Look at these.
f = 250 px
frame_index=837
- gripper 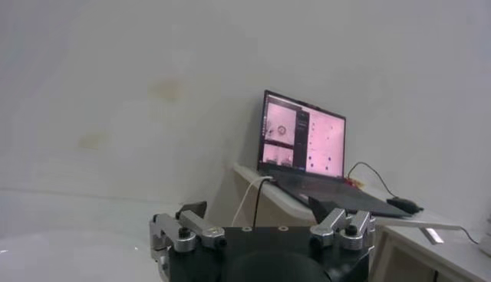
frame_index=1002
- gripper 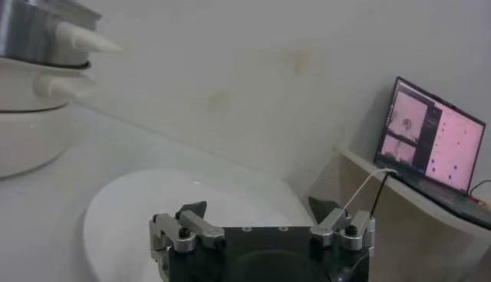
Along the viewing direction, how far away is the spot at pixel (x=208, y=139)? About 69.9 cm.
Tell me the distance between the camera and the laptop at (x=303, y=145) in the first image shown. About 83.4 cm.
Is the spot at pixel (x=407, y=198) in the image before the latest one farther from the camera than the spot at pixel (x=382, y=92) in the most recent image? Yep.
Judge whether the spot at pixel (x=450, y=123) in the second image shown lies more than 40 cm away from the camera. Yep.
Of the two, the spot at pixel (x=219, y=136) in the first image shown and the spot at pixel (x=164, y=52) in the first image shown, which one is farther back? The spot at pixel (x=219, y=136) in the first image shown.
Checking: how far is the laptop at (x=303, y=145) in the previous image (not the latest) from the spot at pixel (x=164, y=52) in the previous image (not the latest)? About 50.5 cm.
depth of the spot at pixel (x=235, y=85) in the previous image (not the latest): About 78.3 cm.
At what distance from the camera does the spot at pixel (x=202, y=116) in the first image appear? About 75.5 cm.
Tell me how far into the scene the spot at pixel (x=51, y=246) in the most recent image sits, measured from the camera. About 24.8 cm.
